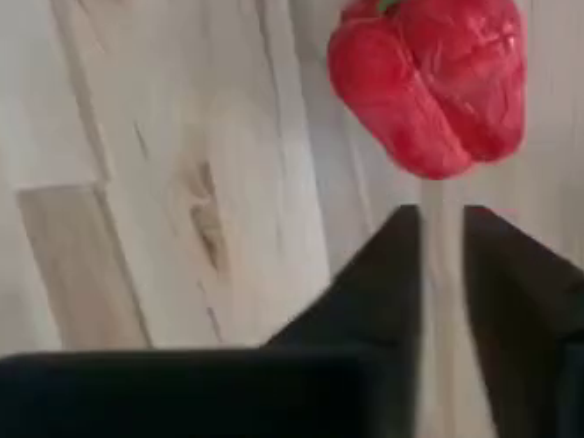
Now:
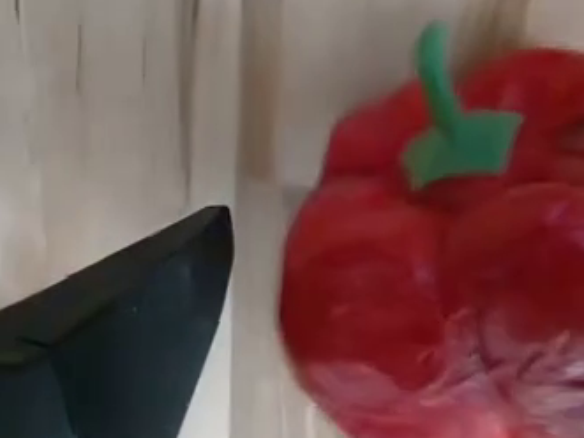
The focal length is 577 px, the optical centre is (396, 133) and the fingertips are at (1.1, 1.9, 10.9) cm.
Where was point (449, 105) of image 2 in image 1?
out of view
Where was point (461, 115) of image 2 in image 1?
out of view
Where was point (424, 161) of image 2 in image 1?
[385, 2]
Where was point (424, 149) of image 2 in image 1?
out of view
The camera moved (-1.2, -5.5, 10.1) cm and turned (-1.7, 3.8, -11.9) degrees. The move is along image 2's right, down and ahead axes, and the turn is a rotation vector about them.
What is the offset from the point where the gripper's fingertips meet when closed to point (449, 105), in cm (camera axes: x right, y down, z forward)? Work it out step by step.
In image 1: out of view, so can't triangulate
Estimated depth: about 9.6 cm
Right of the camera = (x - centre x) * depth / focal length = (449 - 396) * 9.6 / 577 = 0.9 cm
Down from the camera = (y - centre y) * depth / focal length = (105 - 133) * 9.6 / 577 = -0.5 cm
Offset = (right, down, depth) - fingertips = (0.9, -0.5, 9.6) - (1.1, 1.9, 10.9) = (-0.2, -2.4, -1.3) cm
Between the fingers? no
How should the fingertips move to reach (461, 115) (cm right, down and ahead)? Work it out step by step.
In image 1: out of view, so can't triangulate
Estimated depth: about 9.3 cm
Right of the camera = (x - centre x) * depth / focal length = (461 - 396) * 9.3 / 577 = 1.0 cm
Down from the camera = (y - centre y) * depth / focal length = (115 - 133) * 9.3 / 577 = -0.3 cm
Offset = (right, down, depth) - fingertips = (1.0, -0.3, 9.3) - (1.1, 1.9, 10.9) = (-0.1, -2.2, -1.6) cm
Between the fingers? no
